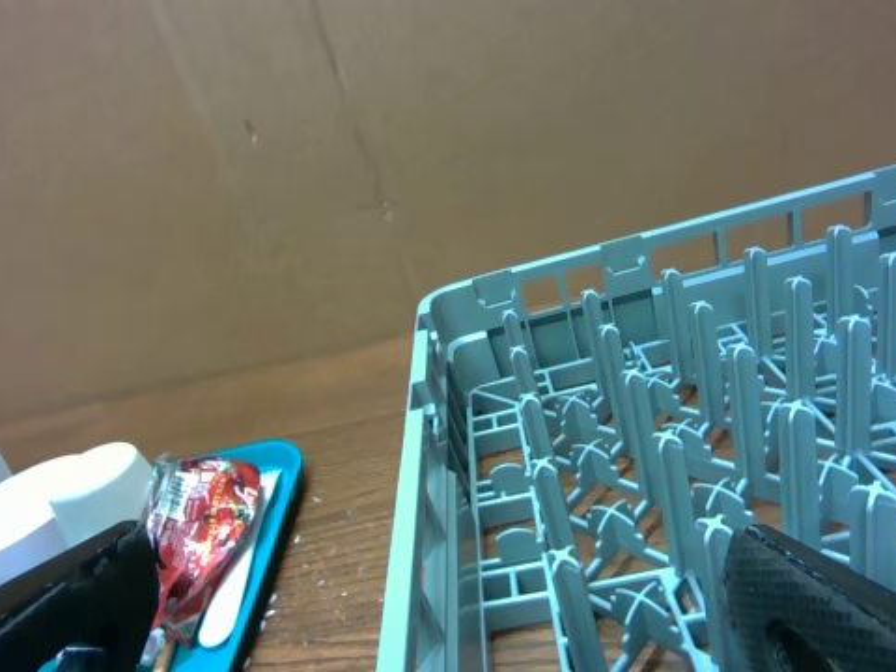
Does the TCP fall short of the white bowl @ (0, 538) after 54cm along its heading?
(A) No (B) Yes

(A)

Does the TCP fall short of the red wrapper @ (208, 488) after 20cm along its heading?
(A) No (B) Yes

(B)

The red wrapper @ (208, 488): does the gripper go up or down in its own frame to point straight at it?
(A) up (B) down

(B)

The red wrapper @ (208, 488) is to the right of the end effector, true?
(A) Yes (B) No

(B)

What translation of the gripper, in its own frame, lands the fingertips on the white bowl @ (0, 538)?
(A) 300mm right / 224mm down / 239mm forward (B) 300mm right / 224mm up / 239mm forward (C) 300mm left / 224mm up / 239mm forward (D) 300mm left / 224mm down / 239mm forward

(D)

